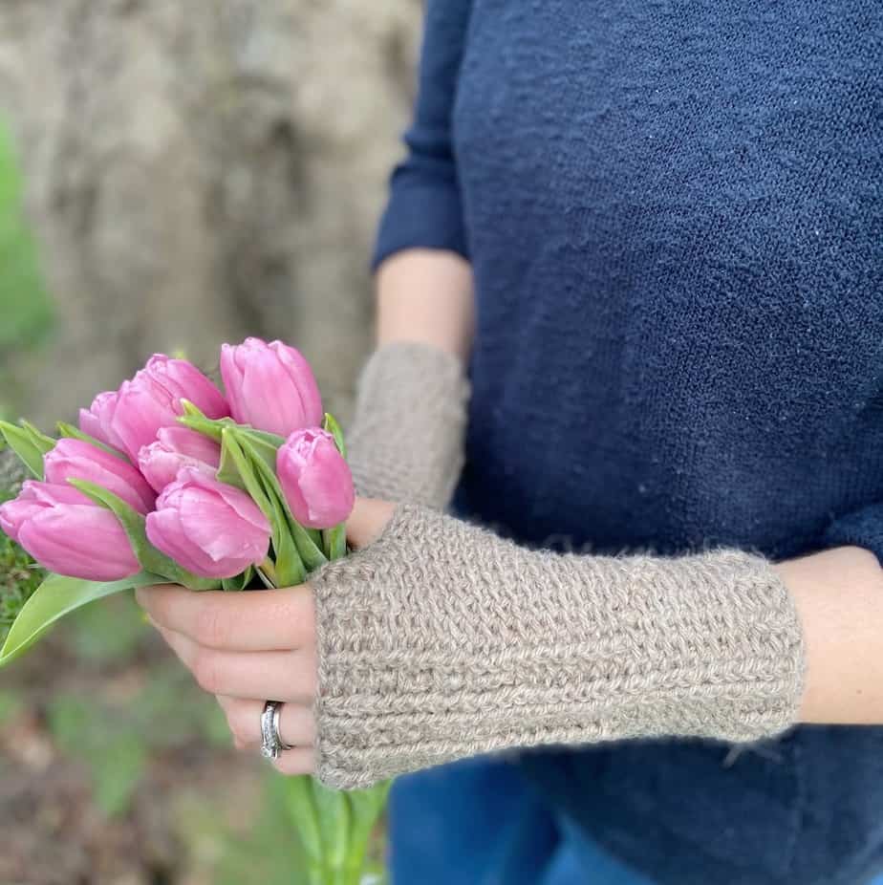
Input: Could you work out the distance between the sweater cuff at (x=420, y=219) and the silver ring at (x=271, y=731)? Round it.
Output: About 12in.
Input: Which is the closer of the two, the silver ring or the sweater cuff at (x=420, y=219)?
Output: The silver ring is in front.
